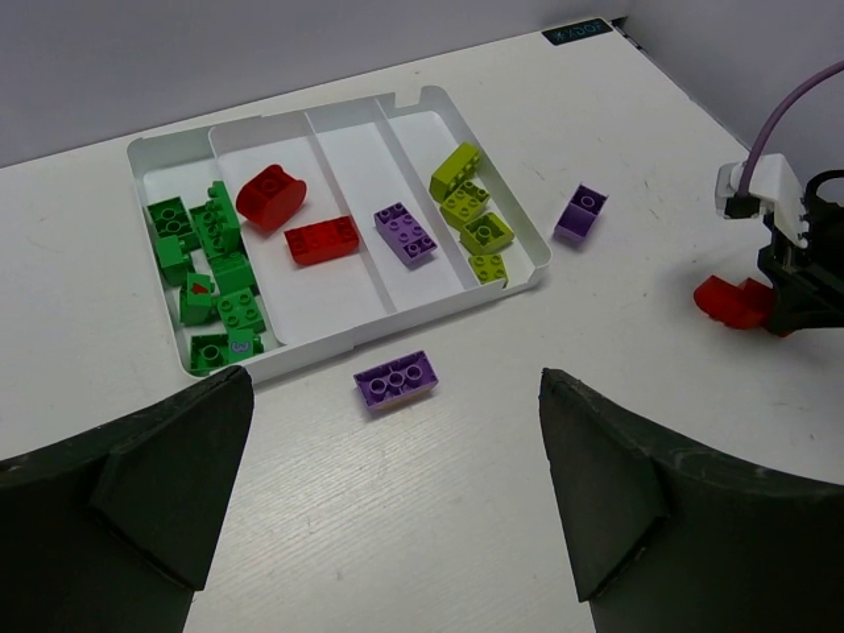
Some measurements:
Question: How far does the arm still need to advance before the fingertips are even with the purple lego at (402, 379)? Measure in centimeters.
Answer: 15.3 centimeters.

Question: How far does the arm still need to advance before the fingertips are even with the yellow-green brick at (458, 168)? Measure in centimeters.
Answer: 37.5 centimeters.

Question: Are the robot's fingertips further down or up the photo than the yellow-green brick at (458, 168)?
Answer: Down.

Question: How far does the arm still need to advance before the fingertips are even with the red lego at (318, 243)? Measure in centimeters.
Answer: 27.7 centimeters.

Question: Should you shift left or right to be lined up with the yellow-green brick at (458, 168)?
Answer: Right.

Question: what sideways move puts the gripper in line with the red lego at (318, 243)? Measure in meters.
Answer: Left by 0.083 meters.

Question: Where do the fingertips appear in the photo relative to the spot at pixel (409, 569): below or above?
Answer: Above.

